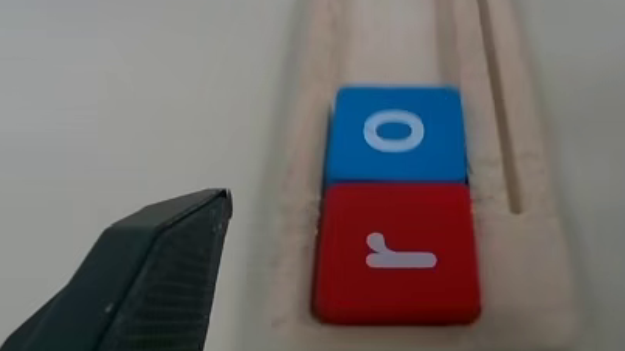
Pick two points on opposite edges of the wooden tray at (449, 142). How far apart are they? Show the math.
Real size ≈ 7.4 cm
Endpoints: (272, 142), (548, 142)
Size in the image = 548 - 272 = 276 px
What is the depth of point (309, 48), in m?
0.19
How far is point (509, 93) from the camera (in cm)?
17.4
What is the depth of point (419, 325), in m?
0.12
